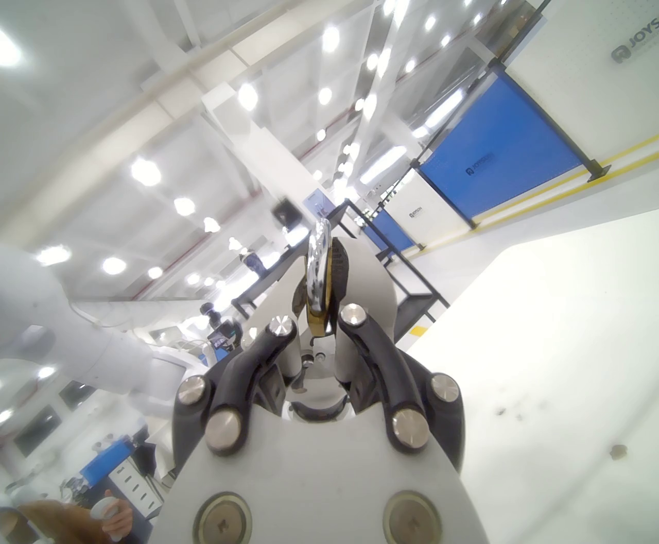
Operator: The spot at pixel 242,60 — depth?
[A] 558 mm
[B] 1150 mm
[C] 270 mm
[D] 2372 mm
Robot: D
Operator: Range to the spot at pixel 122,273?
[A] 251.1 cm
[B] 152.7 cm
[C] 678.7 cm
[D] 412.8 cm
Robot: D
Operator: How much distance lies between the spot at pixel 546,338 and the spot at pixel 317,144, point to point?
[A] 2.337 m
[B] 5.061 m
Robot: B
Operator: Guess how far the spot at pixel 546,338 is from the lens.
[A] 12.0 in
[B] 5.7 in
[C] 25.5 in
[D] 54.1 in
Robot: A
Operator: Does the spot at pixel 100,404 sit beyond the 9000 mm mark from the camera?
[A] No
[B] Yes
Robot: A
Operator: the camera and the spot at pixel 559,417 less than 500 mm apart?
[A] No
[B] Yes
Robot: B
